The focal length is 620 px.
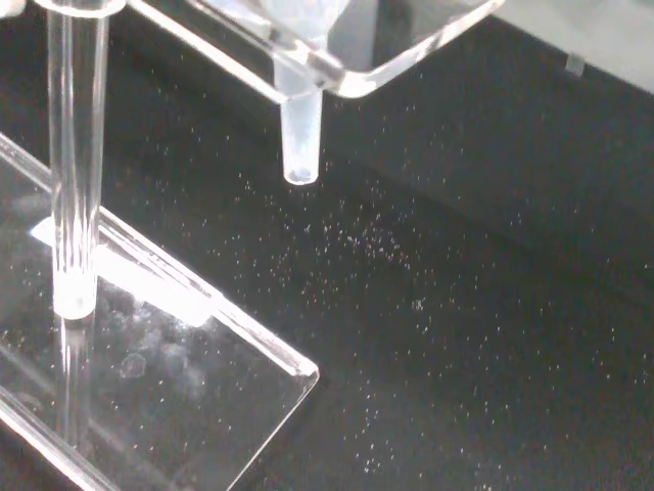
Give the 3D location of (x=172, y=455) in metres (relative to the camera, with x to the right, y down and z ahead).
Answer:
(-0.060, 0.080, 0.239)

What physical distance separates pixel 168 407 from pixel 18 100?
0.206 metres

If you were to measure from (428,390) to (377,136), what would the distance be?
20.1 cm

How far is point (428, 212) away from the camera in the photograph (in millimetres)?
393

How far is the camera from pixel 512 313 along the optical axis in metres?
0.352

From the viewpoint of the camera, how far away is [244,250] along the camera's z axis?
1.062ft

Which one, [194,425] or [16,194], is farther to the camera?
[16,194]

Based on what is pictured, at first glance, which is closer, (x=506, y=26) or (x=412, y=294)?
(x=412, y=294)

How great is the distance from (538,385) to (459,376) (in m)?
0.045

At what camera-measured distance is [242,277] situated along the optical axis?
0.310 m

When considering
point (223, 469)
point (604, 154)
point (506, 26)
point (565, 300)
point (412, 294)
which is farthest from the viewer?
point (506, 26)

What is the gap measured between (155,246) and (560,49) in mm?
505

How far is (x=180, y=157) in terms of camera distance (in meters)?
0.359

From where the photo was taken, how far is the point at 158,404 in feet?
0.824

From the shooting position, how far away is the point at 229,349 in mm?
278

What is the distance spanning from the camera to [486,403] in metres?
0.303

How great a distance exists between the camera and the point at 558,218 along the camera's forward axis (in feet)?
1.420

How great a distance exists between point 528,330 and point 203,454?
0.192 meters

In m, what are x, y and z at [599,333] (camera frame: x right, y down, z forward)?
(0.155, 0.051, 0.363)

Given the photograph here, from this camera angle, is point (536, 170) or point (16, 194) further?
point (536, 170)

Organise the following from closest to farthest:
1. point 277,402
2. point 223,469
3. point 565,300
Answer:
point 223,469 → point 277,402 → point 565,300

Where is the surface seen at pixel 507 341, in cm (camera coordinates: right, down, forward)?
(9.5, 5.1, 33.6)

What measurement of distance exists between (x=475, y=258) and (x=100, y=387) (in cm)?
22.4
